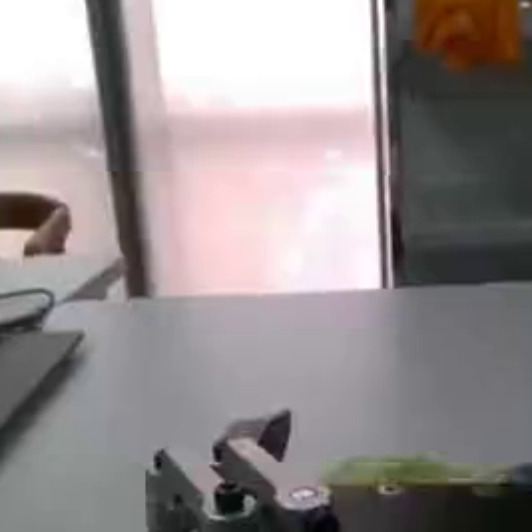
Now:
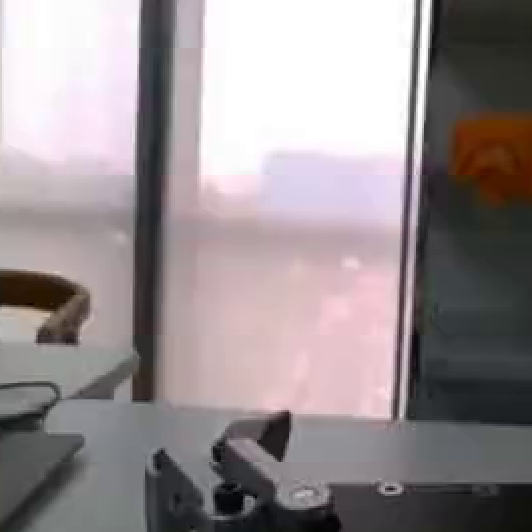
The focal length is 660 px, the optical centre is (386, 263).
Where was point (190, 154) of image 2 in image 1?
[148, 54]
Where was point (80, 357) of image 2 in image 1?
[68, 268]
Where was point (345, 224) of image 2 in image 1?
[316, 111]
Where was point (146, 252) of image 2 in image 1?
[119, 160]
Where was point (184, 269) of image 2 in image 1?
[160, 174]
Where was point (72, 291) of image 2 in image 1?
[51, 207]
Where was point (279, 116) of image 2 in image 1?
[235, 3]
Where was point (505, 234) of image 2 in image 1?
[477, 104]
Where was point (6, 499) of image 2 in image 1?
[18, 389]
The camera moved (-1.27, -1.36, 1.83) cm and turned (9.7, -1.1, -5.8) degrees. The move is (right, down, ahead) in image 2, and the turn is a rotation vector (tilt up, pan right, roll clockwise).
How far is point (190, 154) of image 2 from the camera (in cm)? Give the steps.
Same point in image 1: (148, 54)
Lens distortion: small
Corrected for the turn = (148, 54) rotated by (-9.7, 1.1, 5.8) degrees = (187, 152)
Shift in x = 187 − 190 = -3 px, too small to triangulate
Depth by eye ≈ 175.5 cm
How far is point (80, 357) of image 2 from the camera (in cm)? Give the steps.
Same point in image 1: (68, 268)
Lens distortion: small
Corrected for the turn = (68, 268) rotated by (-9.7, 1.1, 5.8) degrees = (75, 348)
Shift in y = 348 − 357 = -9 px, too small to triangulate
Depth by eye ≈ 76.8 cm
